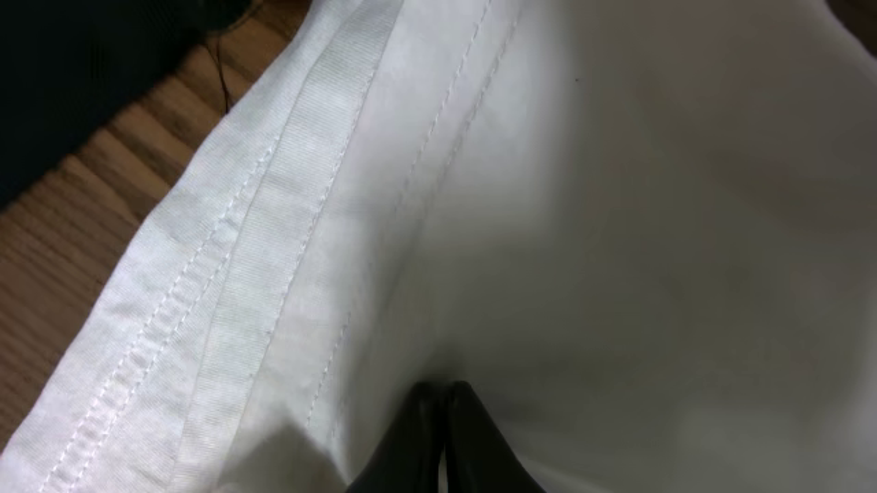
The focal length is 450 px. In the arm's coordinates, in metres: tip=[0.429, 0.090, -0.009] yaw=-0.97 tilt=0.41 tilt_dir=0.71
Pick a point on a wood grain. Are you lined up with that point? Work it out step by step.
Wood grain: pixel (71, 221)
Spot straight below the gripper: (437, 401)
Gap right in the image ~ -0.083 m
Gap up in the image ~ 0.039 m
Image right, in the arm's axes = (cos(yaw), sin(yaw)) = (cos(-0.97), sin(-0.97)) = (0.565, -0.825)
Image up, in the arm's axes = (-sin(yaw), cos(yaw)) = (0.825, 0.565)
Move = gap right * image right + gap up * image up = -0.083 * (0.565, -0.825) + 0.039 * (0.825, 0.565) = (-0.015, 0.091) m
New position = tip + move = (0.429, 0.090) + (-0.015, 0.091) = (0.414, 0.181) m
Length of the move = sqrt((-0.015)**2 + 0.091**2) = 0.092 m
Lined up (within 0.02 m)? 0.092 >= 0.02, so no
